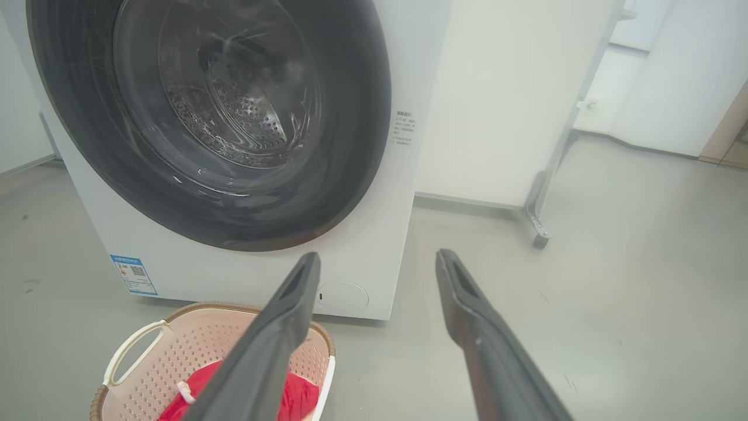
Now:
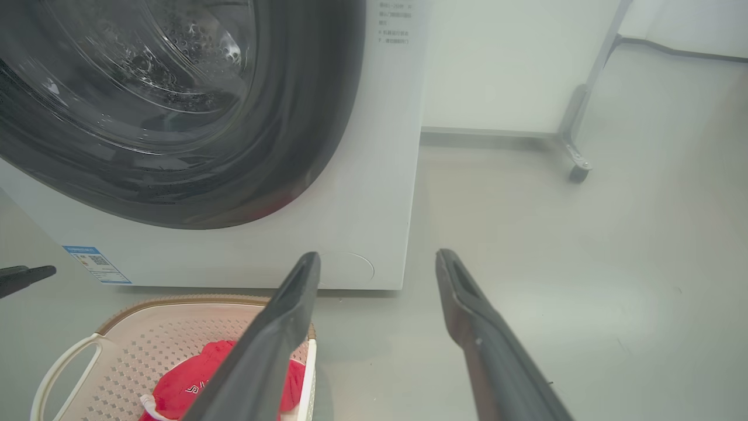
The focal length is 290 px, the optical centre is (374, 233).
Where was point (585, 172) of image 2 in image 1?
[546, 240]
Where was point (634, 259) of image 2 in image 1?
[582, 314]
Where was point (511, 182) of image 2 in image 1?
[484, 242]
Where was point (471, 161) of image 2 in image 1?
[452, 223]
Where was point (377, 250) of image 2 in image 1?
[371, 282]
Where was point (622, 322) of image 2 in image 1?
[568, 363]
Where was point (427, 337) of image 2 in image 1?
[406, 361]
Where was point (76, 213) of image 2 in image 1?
[135, 229]
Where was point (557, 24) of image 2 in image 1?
[523, 124]
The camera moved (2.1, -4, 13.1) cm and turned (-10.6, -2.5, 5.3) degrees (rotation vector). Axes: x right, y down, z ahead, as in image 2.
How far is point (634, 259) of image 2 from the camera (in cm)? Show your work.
In image 1: (582, 314)
Lens distortion: too large to triangulate
Depth by eye ≈ 64.1 cm
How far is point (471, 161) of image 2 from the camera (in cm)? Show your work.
In image 1: (452, 223)
Lens distortion: small
With the camera's turn undone = (452, 223) rotated by (10.6, 2.5, -5.3) degrees = (464, 160)
Parallax in x = 464 − 471 = -7 px, too small to triangulate
Depth by eye ≈ 95.5 cm
